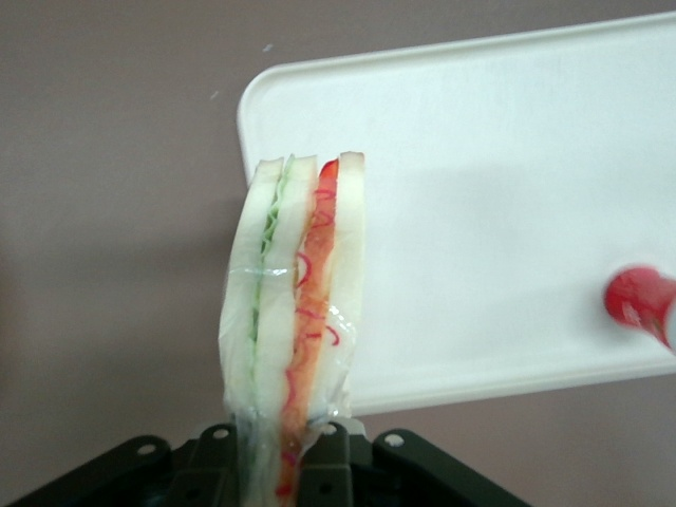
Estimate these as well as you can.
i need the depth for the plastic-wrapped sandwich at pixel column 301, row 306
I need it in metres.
It's 0.132 m away.
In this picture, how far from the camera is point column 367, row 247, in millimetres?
That's 317 mm.
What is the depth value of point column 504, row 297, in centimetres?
32.7 cm from the camera.
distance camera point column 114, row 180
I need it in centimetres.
The depth is 30.8 cm.
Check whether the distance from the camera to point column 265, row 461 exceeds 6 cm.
Yep
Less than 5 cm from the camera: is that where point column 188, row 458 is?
Nope
